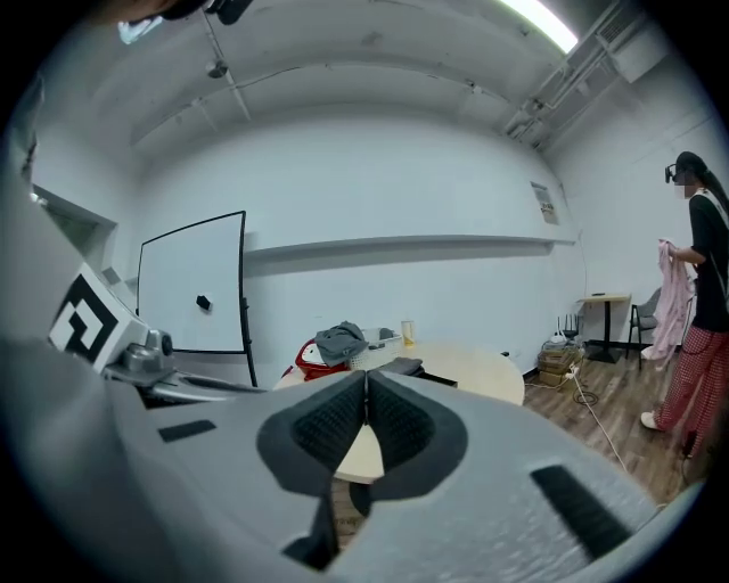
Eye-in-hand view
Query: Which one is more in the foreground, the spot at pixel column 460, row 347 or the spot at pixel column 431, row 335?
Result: It's the spot at pixel column 460, row 347.
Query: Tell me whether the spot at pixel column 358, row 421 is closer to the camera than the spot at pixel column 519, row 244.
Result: Yes.
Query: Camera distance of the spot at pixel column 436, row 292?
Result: 1.31 m or so.
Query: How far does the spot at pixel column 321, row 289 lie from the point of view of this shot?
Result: Roughly 1.23 m from the viewpoint.
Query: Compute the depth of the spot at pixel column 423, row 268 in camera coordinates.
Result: The depth is 1.31 m.
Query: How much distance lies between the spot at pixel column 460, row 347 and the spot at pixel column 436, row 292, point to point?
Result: approx 0.56 m
